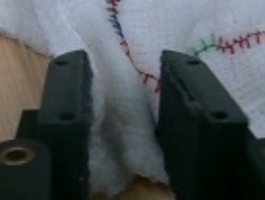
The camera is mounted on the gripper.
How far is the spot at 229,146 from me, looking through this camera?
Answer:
7.4 cm
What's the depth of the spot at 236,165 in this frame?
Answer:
7.5 cm
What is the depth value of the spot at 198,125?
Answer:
7.4 cm
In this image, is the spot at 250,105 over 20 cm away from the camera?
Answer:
No
